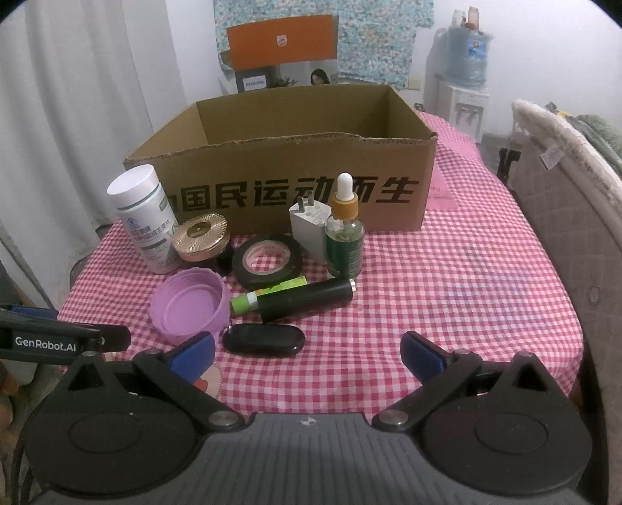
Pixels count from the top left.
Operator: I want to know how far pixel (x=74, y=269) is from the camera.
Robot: 1.009 m
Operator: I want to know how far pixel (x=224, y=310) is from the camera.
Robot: 0.225 m
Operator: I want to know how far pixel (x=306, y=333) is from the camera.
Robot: 0.223 m
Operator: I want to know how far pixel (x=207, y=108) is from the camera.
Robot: 0.391 m
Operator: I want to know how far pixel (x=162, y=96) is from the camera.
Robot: 1.196 m
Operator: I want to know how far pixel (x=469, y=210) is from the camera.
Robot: 0.312 m
